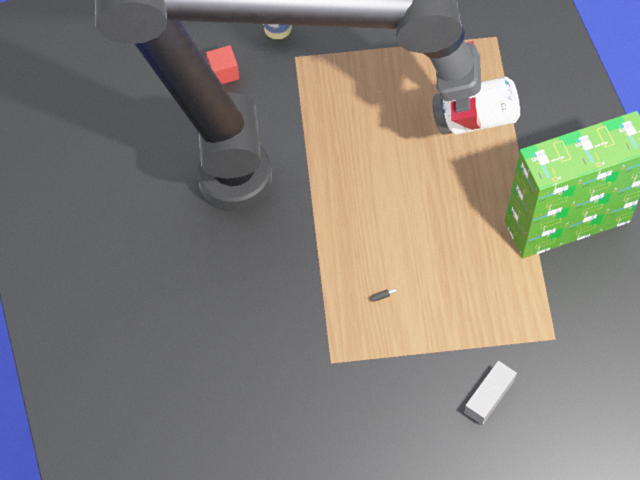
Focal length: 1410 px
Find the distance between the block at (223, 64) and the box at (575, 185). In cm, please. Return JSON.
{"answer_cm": 58}

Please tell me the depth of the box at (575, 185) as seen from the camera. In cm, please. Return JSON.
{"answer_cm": 184}

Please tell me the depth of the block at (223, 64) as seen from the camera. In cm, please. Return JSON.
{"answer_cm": 211}

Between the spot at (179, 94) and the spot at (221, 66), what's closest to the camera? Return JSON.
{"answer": "spot at (179, 94)"}

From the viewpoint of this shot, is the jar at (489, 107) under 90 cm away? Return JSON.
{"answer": false}

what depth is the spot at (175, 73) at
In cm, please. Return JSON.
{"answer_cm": 174}

